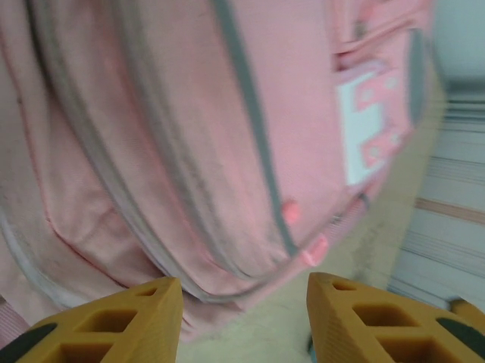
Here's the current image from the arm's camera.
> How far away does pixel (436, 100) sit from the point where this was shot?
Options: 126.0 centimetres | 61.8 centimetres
61.8 centimetres
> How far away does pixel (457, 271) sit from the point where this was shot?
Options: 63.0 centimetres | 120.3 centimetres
63.0 centimetres
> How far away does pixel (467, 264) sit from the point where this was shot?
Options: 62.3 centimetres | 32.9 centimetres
62.3 centimetres
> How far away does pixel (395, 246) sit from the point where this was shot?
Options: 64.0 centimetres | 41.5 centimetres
64.0 centimetres
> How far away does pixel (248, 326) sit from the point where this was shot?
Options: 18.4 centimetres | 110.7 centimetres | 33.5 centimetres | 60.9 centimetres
33.5 centimetres
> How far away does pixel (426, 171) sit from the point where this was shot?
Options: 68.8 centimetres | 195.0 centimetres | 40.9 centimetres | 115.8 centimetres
68.8 centimetres
